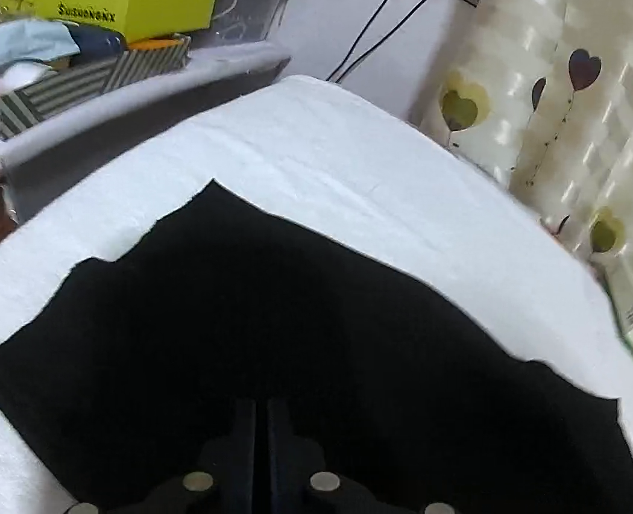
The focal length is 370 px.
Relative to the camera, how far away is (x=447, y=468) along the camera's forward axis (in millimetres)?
137

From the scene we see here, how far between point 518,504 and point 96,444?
18.9cm

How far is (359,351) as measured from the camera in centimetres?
15.7

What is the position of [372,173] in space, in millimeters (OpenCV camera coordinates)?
(44, -64, 278)

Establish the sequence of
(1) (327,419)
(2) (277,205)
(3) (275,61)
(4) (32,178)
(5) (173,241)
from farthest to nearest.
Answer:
(3) (275,61) → (4) (32,178) → (2) (277,205) → (5) (173,241) → (1) (327,419)

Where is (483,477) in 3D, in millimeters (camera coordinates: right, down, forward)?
(83, 98, 140)

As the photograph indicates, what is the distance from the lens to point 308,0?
0.479 m

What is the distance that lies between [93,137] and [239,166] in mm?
166

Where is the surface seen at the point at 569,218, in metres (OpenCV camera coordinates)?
(0.374, -0.071, 0.454)

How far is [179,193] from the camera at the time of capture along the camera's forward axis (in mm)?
183

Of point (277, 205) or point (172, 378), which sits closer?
point (172, 378)

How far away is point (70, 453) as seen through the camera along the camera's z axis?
0.085 metres

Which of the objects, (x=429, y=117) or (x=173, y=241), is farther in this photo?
(x=429, y=117)

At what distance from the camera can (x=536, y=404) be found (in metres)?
0.170

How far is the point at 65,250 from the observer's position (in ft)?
0.441

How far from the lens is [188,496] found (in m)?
0.060

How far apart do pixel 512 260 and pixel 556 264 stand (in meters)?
0.100

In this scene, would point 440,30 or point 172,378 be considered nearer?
point 172,378

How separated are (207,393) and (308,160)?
0.592 ft

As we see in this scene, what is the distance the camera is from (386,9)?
0.449m

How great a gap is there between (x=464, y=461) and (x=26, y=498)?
176 mm

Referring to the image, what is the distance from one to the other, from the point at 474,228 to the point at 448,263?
76 millimetres

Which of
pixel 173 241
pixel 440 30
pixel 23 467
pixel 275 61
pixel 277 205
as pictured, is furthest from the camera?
pixel 275 61
